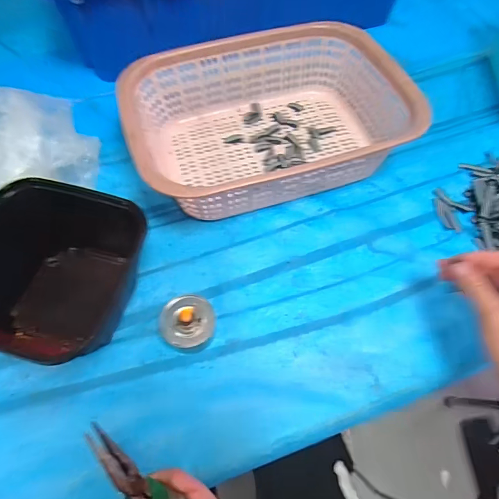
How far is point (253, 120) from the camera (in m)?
0.490
